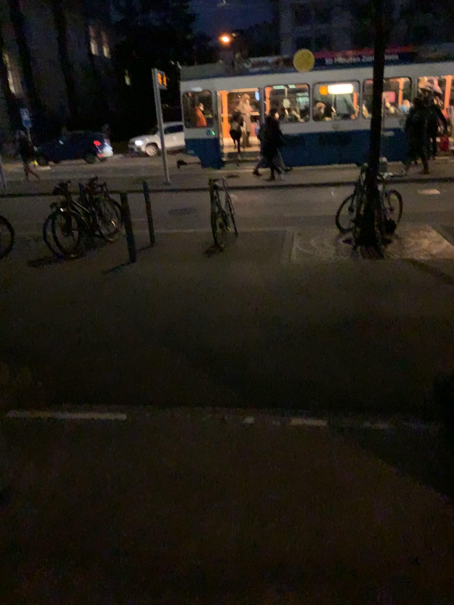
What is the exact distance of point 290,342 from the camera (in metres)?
3.92

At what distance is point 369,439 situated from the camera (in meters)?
2.39

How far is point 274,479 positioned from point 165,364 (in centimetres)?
168

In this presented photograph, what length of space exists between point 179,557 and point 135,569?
160 mm

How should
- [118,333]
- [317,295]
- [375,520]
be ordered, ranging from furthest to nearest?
[317,295] > [118,333] > [375,520]

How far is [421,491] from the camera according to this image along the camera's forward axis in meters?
2.03

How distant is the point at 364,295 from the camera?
4875 mm

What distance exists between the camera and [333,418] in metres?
2.72

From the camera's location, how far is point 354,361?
11.6 ft

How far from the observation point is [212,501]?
2.06 meters

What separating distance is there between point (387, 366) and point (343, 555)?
6.23ft

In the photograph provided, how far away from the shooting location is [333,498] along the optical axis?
2.02 meters

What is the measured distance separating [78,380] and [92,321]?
3.81ft

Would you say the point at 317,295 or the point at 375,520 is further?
the point at 317,295

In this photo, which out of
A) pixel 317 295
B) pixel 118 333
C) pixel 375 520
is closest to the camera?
pixel 375 520

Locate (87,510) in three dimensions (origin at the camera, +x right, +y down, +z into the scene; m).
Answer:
(-0.57, 0.88, 2.06)

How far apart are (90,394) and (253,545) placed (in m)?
1.77

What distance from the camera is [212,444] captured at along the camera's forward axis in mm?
2445

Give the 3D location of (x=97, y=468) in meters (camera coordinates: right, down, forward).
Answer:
(-0.60, 0.80, 2.31)

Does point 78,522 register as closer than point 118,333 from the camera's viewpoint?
Yes

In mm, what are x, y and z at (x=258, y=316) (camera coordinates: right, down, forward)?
(283, 186, 4469)

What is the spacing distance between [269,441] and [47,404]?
1471 millimetres
